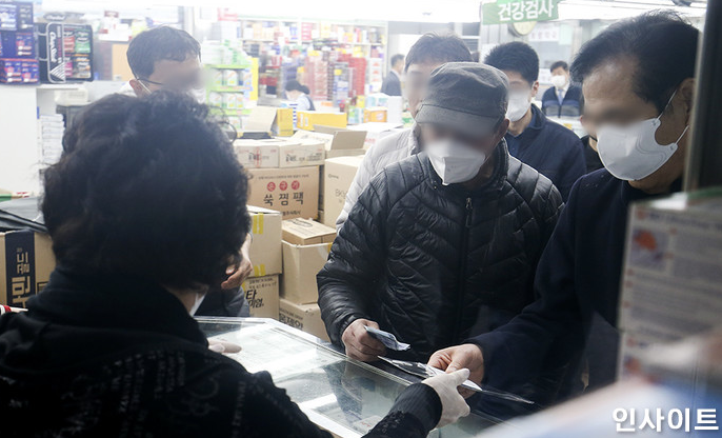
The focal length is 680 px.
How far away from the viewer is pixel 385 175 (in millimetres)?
2147

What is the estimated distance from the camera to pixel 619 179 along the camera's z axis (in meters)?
1.70

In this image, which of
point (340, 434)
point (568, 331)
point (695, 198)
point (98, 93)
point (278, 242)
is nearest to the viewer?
point (695, 198)

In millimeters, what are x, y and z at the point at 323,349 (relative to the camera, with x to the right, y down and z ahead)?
(-111, 385, 2023)

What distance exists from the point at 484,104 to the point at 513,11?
4.00 metres

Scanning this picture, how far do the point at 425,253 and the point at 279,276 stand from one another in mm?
2159

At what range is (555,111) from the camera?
8.03 metres

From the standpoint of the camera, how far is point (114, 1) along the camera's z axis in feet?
25.9

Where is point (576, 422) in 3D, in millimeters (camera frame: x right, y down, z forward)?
(215, 204, 684)

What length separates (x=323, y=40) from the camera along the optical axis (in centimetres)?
1364

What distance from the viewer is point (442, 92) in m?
2.05

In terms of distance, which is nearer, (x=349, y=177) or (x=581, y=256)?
(x=581, y=256)

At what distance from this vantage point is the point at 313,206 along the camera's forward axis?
15.8ft

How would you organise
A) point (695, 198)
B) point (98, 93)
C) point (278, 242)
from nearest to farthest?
1. point (695, 198)
2. point (278, 242)
3. point (98, 93)

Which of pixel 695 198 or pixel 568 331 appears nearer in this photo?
pixel 695 198

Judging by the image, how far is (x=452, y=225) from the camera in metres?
2.02

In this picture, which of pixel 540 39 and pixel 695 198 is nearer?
pixel 695 198

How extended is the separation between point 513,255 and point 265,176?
279 centimetres

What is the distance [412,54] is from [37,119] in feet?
14.3

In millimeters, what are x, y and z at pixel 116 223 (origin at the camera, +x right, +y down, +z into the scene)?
(-378, 7, 1054)

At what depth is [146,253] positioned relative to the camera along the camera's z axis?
107cm

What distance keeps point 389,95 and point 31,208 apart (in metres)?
8.26

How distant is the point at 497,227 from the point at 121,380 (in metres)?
1.30
